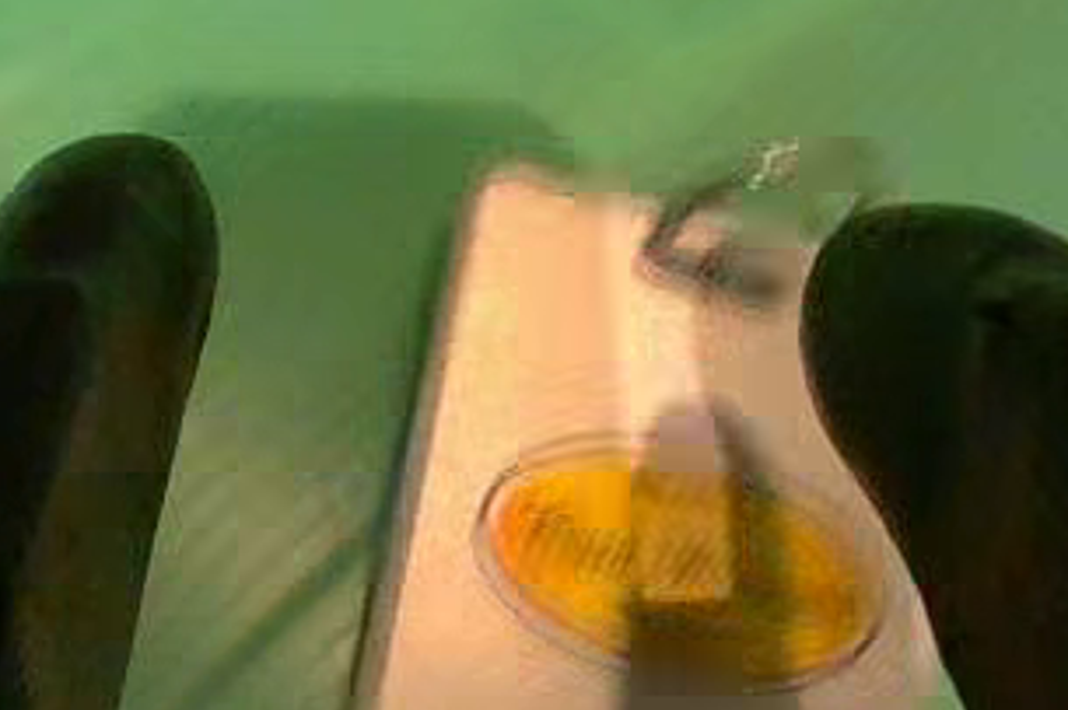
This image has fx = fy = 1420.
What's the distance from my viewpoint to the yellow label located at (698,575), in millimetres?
In this image, the depth of the yellow label located at (698,575) is roughly 114 millimetres.
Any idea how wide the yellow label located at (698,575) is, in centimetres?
The yellow label located at (698,575) measures 1.6 centimetres across.
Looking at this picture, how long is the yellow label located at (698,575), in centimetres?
A ruler laid along the yellow label located at (698,575) would read about 3.2 centimetres.
